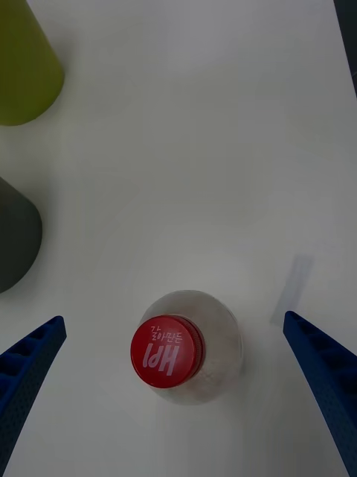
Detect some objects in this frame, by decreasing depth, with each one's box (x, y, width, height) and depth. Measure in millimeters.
green cup: [0, 0, 64, 125]; 427 mm
dark gray cup: [0, 178, 42, 115]; 360 mm
bottle with red cap: [131, 291, 112, 113]; 122 mm

